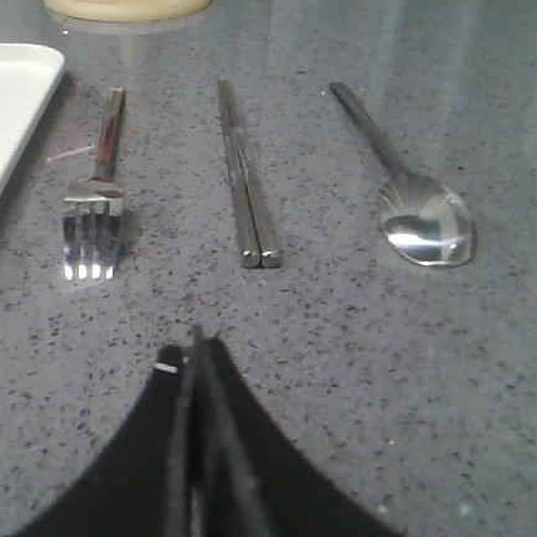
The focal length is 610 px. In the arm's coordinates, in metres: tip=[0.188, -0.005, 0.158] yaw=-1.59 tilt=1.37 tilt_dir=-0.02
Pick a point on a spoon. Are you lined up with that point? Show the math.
Spoon: pixel (426, 222)
Going straight down, the gripper lands: below the picture
Error right in the picture ≈ 0.092 m
Error up in the picture ≈ 0.129 m
Picture right, in the arm's axes = (cos(yaw), sin(yaw)) = (cos(-1.59), sin(-1.59)) = (-0.019, -1.000)
Picture up, in the arm's axes = (-sin(yaw), cos(yaw)) = (1.000, -0.019)
Move = error right × picture right + error up × picture up = 0.092 × (-0.019, -1.000) + 0.129 × (1.000, -0.019) = (0.127, -0.094) m
New position = tip + move = (0.188, -0.005) + (0.127, -0.094) = (0.315, -0.099) m
Distance to move = √(0.127² + (-0.094)²) = 0.158 m
Lined up (within 0.02 m)? 0.158 ≥ 0.02, so no
